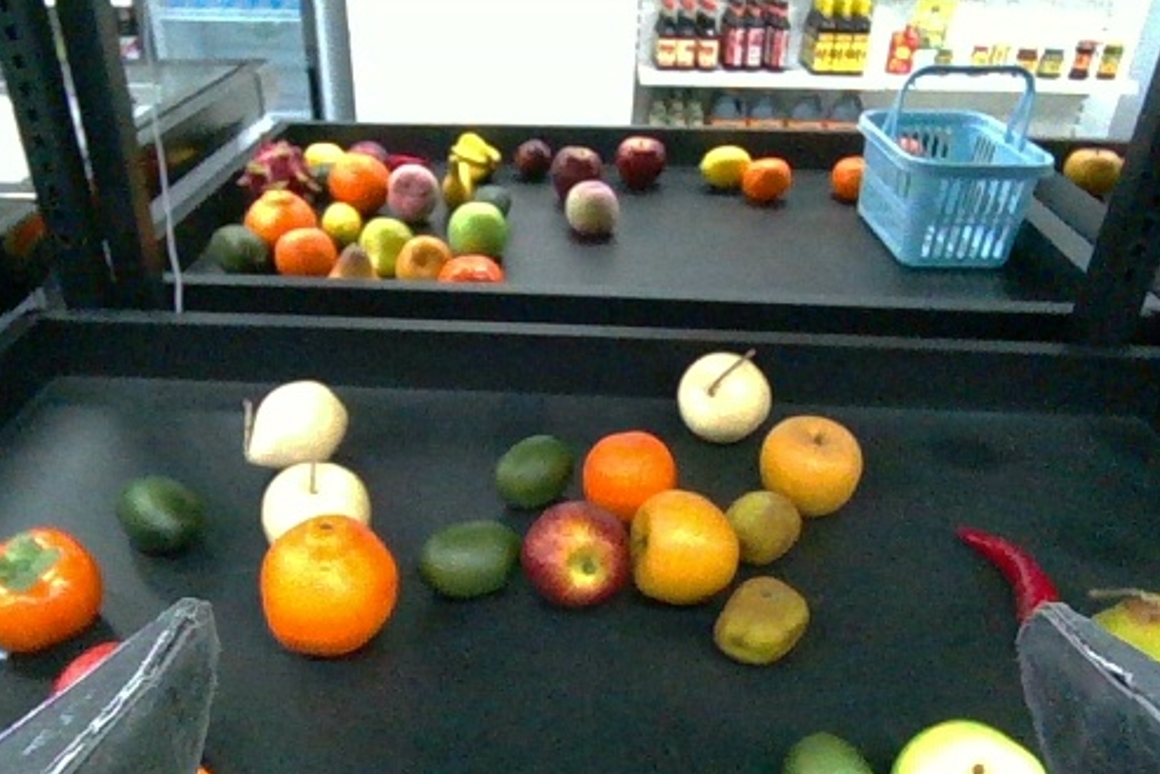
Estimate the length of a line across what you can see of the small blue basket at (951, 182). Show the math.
Real size ≈ 28.7 cm
Edge pixels: (864, 167), (1052, 167)
Apparent size = 1052 − 864 = 188 px
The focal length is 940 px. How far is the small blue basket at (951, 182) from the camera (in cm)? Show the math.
Distance from the camera = focal length × real size / apparent size = 940 × 28.7 / 188 = 143.5 cm
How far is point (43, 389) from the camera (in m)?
0.98
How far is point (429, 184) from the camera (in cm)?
151.2
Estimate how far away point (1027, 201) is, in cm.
133.6
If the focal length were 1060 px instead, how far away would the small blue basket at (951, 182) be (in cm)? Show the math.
Distance from the camera = focal length × real size / apparent size = 1060 × 28.7 / 188 = 161.8 cm
